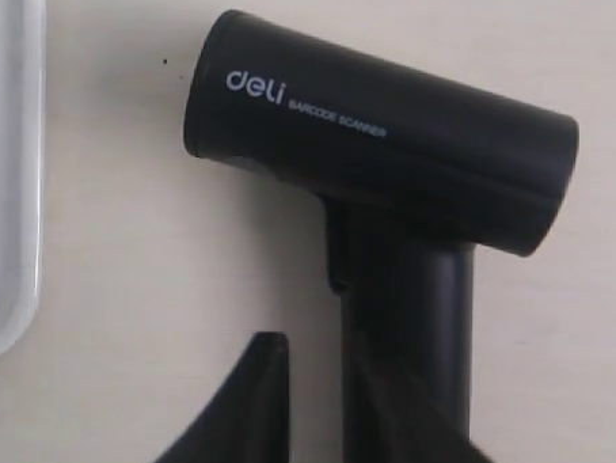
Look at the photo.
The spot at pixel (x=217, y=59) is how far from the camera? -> about 6.0 in
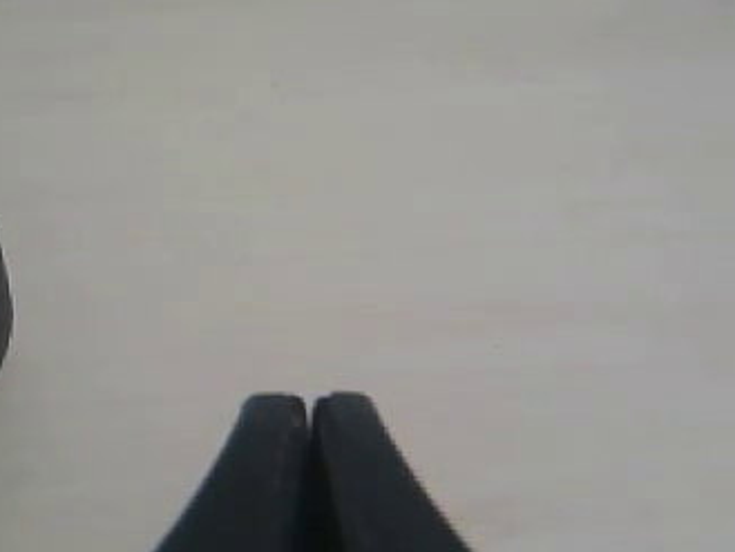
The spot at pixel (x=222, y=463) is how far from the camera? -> about 3.9 in
